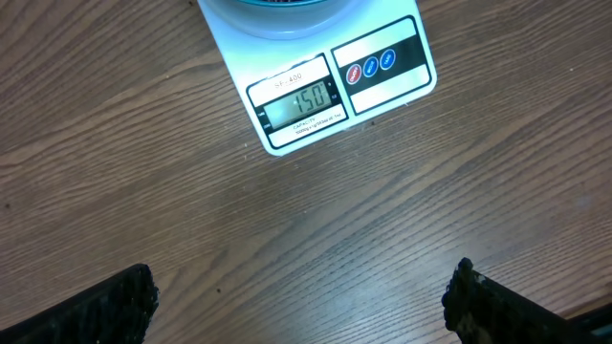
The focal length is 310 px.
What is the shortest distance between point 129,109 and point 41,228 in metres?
0.145

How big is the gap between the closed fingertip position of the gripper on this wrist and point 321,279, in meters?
0.215

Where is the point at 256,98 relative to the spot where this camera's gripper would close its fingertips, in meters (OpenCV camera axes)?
(-0.040, -0.093, 0.155)

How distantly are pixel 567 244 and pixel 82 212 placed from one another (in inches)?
18.04

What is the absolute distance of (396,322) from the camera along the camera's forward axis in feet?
1.005

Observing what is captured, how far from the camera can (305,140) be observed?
0.261 m

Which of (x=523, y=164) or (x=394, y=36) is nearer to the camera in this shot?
(x=394, y=36)

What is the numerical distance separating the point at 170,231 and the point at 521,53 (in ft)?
1.149

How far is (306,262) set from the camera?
0.295 meters

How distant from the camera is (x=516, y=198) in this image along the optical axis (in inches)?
11.22

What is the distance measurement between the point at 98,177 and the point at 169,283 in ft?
0.392

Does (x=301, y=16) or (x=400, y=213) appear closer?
(x=301, y=16)

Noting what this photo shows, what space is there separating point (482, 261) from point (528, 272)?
0.156ft

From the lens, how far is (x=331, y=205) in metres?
0.286

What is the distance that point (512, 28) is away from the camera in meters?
0.260

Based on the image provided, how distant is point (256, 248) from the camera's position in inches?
11.54

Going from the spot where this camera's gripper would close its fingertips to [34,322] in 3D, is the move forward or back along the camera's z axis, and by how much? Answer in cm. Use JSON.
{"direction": "back", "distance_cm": 3.5}

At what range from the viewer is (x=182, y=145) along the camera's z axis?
0.276 meters

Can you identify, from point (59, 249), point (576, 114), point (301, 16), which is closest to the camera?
point (301, 16)

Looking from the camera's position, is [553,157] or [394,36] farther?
[553,157]

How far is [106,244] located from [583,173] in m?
0.448

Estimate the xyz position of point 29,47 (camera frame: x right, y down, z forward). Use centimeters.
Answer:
(-23.7, -10.7, 26.2)

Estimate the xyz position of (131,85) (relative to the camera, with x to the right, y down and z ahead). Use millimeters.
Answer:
(-153, -76, 267)

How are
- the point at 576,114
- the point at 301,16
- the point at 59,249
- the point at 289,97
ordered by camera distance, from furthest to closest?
1. the point at 59,249
2. the point at 576,114
3. the point at 289,97
4. the point at 301,16

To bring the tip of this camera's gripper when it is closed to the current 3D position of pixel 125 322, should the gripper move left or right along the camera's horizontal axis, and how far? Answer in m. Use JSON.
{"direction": "left", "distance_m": 0.048}

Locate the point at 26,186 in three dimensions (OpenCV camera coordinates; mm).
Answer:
(-258, 13, 282)

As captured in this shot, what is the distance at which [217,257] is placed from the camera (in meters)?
0.294
